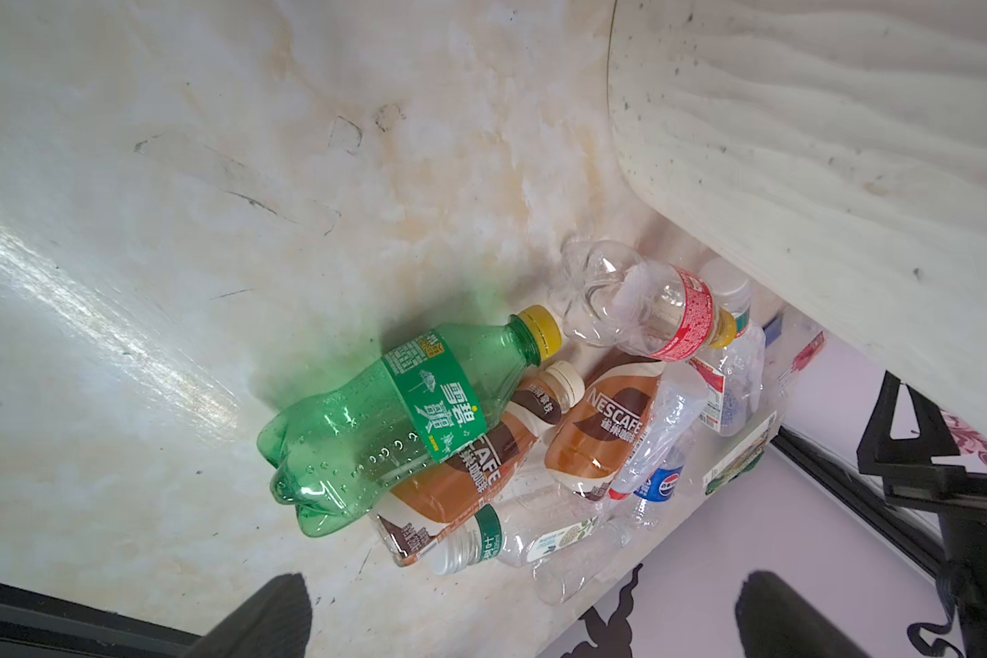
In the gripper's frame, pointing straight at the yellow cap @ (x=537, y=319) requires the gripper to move down.
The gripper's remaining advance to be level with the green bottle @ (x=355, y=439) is 11.3 cm.
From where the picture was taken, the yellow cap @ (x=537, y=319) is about 26.4 cm away.
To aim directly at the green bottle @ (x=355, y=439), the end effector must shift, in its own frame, down.
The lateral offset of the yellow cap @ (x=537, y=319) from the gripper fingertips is 1.3 cm right.
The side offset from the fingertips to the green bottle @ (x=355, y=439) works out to 7.5 cm left.
